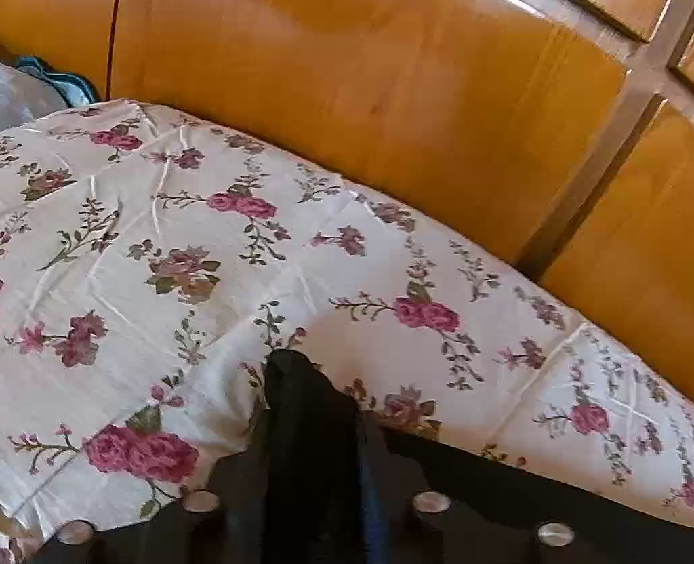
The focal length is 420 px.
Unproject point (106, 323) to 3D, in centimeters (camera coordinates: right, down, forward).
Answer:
(-7.8, 1.3, 11.8)

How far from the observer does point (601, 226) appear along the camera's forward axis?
0.739 ft

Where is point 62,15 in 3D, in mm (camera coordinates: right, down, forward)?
(-275, -274, 277)

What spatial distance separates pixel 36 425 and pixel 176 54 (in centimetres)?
28.5

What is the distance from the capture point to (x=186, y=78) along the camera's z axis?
0.275 m

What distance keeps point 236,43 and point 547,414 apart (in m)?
0.290

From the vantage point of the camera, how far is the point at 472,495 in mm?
121

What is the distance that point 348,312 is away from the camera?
16.0cm

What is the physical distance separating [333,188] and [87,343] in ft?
0.503

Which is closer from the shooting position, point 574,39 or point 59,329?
point 59,329

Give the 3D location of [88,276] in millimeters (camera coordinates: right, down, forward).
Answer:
(-92, -3, 128)

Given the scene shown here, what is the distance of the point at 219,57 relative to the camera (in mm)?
258

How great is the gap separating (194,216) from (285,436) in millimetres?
104

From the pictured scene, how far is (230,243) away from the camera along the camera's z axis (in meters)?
0.164

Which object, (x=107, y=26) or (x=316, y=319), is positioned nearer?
(x=316, y=319)

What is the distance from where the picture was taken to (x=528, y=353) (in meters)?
0.182

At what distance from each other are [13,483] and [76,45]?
1.314 ft

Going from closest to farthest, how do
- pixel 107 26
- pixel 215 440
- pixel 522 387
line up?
pixel 215 440
pixel 522 387
pixel 107 26

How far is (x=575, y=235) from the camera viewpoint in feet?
0.773

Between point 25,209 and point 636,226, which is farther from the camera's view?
point 636,226

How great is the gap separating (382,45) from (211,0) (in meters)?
0.131

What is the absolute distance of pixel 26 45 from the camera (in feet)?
1.020

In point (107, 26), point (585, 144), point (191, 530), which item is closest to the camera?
point (191, 530)
